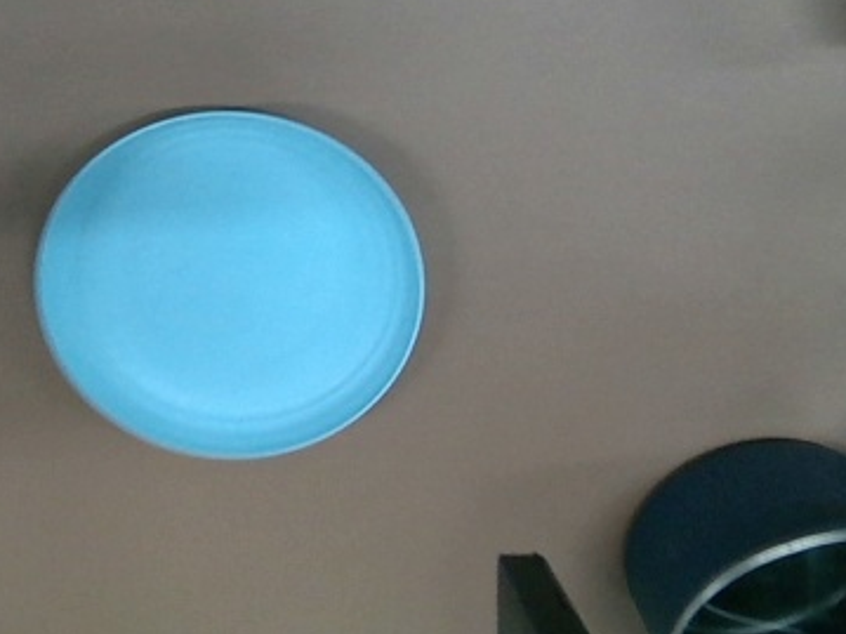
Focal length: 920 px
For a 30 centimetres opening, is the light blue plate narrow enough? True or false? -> true
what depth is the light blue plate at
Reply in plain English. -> Looks like 48.7 centimetres.
